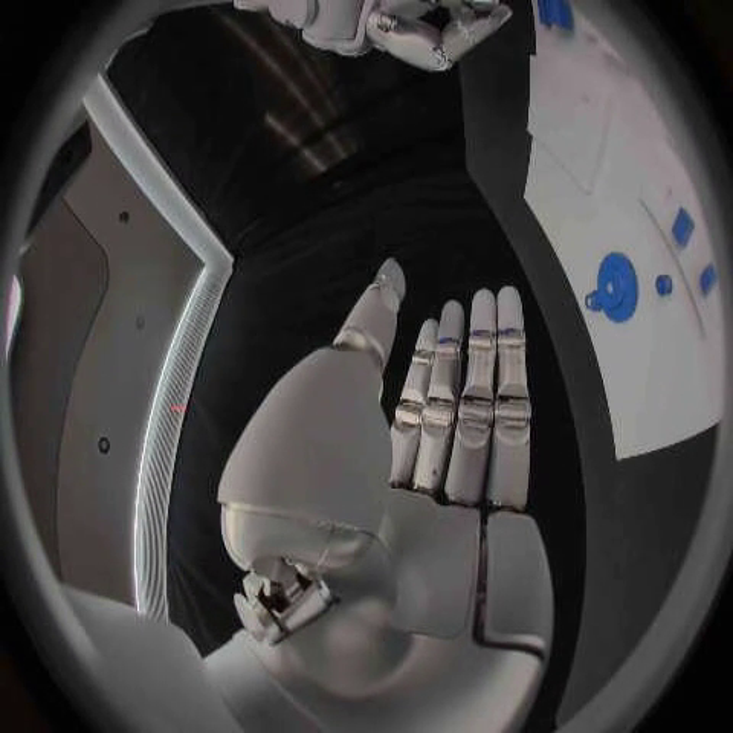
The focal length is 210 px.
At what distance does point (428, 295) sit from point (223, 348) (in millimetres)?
1236

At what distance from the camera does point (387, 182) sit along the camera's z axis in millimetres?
1055

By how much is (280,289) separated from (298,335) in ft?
1.11

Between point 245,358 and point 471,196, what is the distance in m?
1.38

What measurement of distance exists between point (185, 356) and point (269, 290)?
2.550ft

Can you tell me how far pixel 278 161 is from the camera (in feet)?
3.05

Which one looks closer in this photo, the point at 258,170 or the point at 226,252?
the point at 258,170

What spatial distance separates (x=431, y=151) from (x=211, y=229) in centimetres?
161.6

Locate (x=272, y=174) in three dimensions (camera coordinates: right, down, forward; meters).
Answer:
(-0.605, -0.960, 0.996)

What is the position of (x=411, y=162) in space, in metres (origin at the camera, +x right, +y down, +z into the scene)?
(0.237, -0.936, 0.950)

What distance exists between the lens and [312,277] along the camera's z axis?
3.349 feet

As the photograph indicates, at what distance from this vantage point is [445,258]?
0.78m

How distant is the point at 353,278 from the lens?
91.7cm

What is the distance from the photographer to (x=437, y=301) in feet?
2.42

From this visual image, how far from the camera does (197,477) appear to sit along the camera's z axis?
36.35 inches

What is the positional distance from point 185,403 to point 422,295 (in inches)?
64.50

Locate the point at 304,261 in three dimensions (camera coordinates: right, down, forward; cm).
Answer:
(-36.9, -47.9, 108.5)

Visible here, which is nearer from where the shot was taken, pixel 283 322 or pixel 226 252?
pixel 283 322

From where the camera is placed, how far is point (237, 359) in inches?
41.54

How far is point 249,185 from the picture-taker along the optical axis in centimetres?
102.7

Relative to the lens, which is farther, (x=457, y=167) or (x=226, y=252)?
(x=226, y=252)
